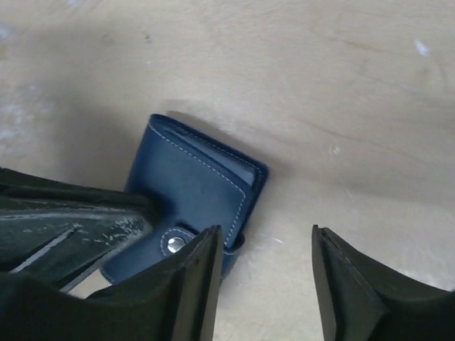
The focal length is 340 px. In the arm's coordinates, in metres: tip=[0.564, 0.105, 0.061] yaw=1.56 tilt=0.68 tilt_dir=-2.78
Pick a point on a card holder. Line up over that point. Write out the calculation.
Card holder: pixel (201, 179)
Going straight down, the gripper lands at: (288, 215)
Error right in the picture ≈ -0.041 m
Error up in the picture ≈ 0.023 m
Picture right, in the arm's axes = (cos(yaw), sin(yaw)) = (cos(1.56), sin(1.56)) = (0.011, 1.000)
Picture up, in the arm's axes = (-sin(yaw), cos(yaw)) = (-1.000, 0.011)
Move = error right × picture right + error up × picture up = -0.041 × (0.011, 1.000) + 0.023 × (-1.000, 0.011) = (-0.023, -0.041) m
Goal = tip + move = (0.564, 0.105) + (-0.023, -0.041) = (0.541, 0.064) m
Length of the move = √((-0.023)² + (-0.041)²) = 0.047 m
Lined up before the move (within 0.02 m)? 0.047 ≥ 0.02, so no
